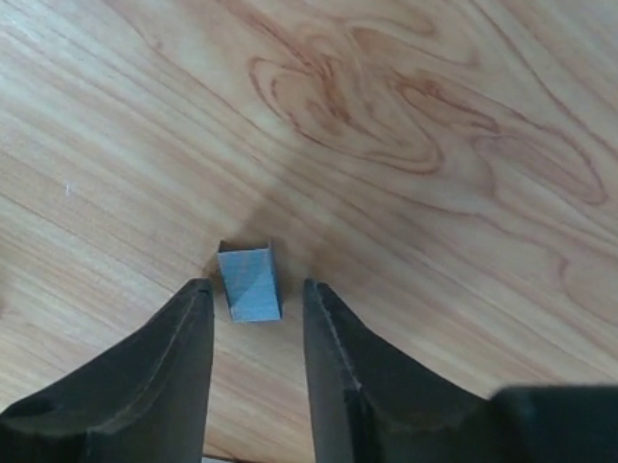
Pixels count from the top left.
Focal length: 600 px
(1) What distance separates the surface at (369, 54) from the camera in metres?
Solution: Approx. 0.120 metres
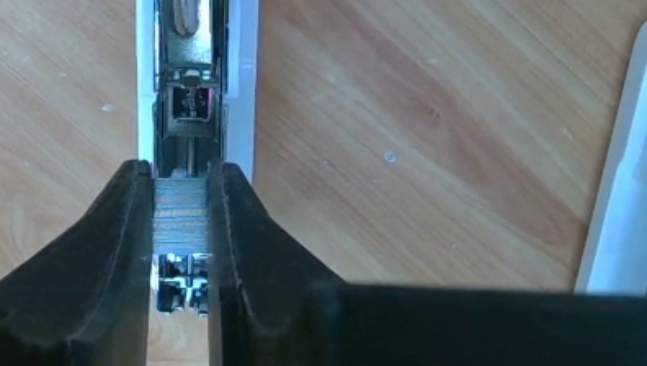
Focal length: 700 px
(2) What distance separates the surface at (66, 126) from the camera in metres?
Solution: Approx. 0.180 metres
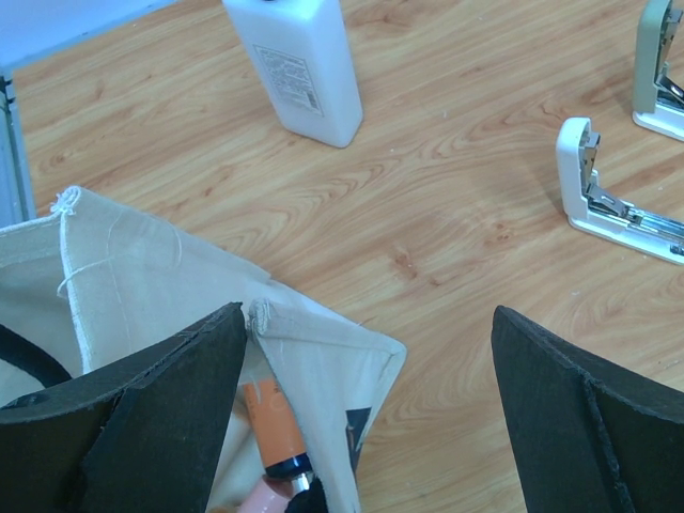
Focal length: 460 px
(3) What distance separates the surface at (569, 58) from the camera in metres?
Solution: Approx. 0.448 metres
